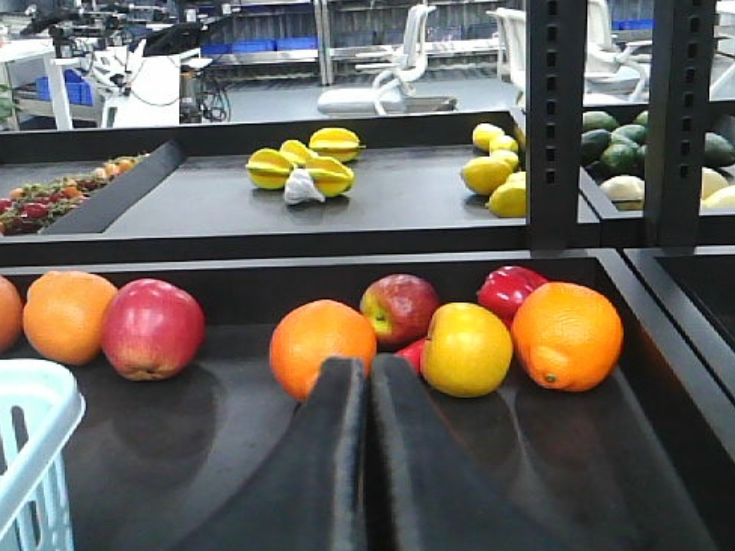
Input: What's the distance from my viewpoint to the point at 490,389 (inches)?
Output: 25.3 inches
Input: How far from the camera would you say the point at 555,26 is (inches)?
Output: 28.1 inches
Input: Can you tell if the point at 294,246 is closer to the camera than the point at 173,199? (yes/no)
Output: yes
